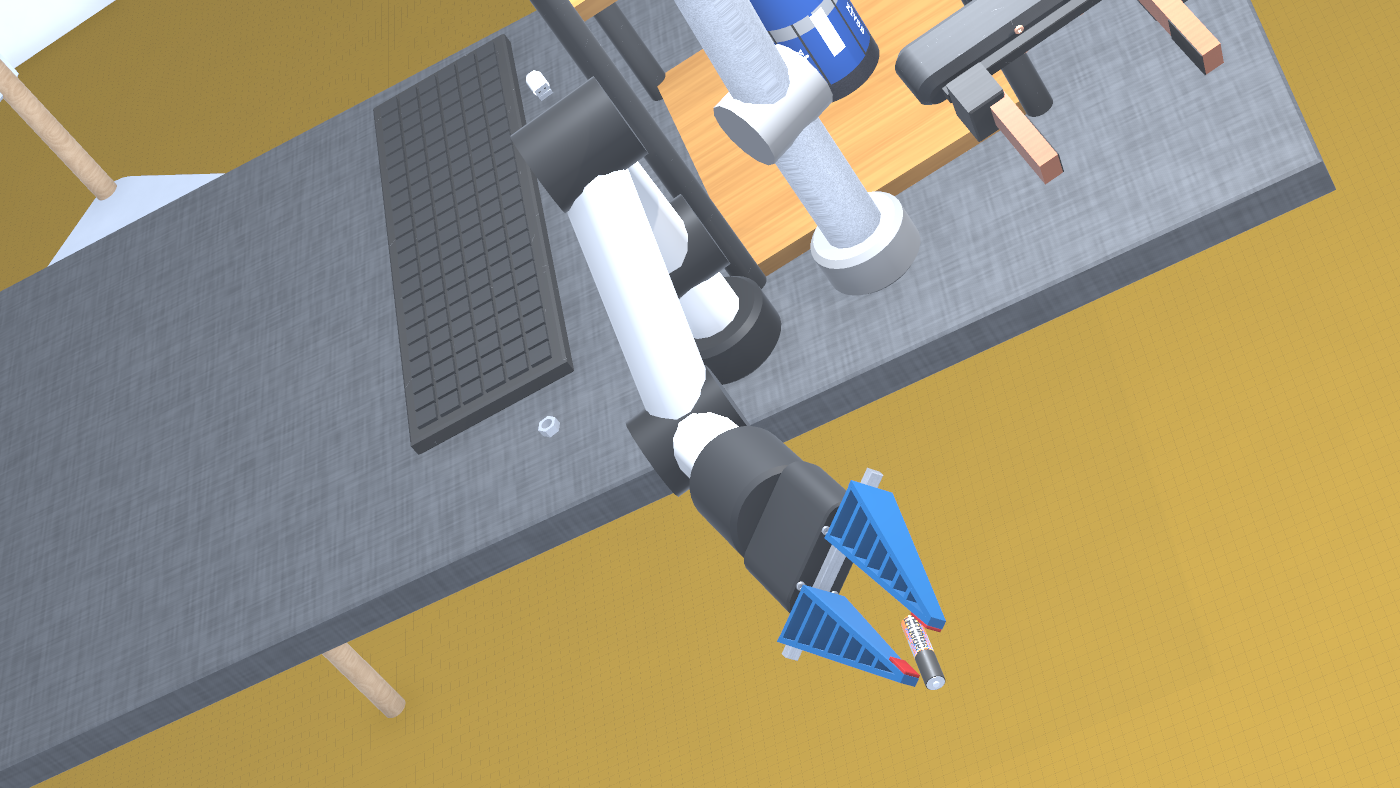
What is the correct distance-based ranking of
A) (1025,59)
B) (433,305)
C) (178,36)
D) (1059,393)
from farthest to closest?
(178,36)
(1059,393)
(433,305)
(1025,59)

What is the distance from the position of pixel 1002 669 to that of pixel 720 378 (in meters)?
0.883

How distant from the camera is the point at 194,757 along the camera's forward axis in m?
2.990

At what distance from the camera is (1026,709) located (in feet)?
7.931

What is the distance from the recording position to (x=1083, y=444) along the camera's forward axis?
2.603 metres

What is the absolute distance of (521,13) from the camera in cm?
371.7

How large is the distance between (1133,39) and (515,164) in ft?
1.653

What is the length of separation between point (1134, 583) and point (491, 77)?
2.754ft

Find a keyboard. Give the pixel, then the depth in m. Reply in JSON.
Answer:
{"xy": [467, 248], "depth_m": 1.908}

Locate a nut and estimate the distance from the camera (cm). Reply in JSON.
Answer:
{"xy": [549, 426], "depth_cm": 173.8}

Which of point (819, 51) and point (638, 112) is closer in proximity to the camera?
point (638, 112)

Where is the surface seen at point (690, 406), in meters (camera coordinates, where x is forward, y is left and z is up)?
(1.517, 0.006, -0.008)

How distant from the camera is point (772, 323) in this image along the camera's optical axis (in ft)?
5.501

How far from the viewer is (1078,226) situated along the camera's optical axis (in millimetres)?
1612

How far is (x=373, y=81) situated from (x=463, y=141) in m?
1.839

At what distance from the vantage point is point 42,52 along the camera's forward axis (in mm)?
4445

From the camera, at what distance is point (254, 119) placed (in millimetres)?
3911

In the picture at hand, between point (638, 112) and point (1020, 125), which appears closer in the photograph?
point (1020, 125)

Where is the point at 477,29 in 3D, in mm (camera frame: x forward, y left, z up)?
(3750, 330, 541)
